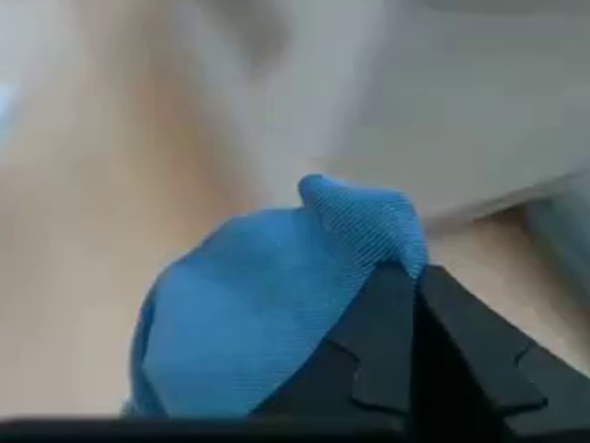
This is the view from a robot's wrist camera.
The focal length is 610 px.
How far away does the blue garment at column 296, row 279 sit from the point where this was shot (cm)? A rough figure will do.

Approx. 11 cm.

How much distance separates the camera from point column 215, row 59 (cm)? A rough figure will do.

Approx. 39 cm.

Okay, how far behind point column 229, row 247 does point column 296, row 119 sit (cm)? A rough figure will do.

Approx. 20 cm.

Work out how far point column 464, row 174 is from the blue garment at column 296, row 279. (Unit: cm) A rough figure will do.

Approx. 28 cm.

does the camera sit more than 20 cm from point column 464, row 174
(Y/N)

Y.

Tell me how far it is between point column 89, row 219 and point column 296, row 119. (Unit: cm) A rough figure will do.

Approx. 13 cm.

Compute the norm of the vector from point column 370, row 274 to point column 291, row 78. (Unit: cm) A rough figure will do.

Approx. 23 cm.

